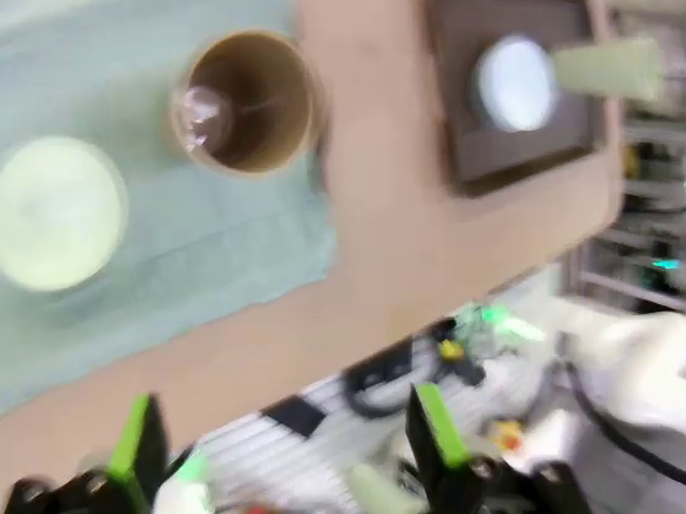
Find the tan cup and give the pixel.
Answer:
(250,101)

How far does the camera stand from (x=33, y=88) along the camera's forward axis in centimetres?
29.0

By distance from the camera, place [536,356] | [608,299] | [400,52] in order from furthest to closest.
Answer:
[608,299]
[536,356]
[400,52]

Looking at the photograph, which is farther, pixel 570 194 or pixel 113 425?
pixel 570 194

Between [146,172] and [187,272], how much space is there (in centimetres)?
10.0

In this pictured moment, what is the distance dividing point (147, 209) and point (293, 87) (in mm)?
186

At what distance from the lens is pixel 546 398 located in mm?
1099

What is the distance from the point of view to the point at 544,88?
523mm

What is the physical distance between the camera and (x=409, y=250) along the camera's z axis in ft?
1.783

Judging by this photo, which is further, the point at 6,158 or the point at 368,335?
the point at 368,335

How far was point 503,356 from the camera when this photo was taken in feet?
2.923

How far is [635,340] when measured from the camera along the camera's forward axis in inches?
26.75

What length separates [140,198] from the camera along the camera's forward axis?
14.51 inches

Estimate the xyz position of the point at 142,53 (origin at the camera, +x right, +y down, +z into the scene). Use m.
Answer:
(-0.170, -0.178, 0.331)

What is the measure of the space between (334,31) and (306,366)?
14.67 inches

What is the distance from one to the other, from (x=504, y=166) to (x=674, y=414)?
503 millimetres

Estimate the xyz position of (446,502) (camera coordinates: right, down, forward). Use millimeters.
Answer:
(23, 54, 87)

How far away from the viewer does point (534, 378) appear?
3.445 feet
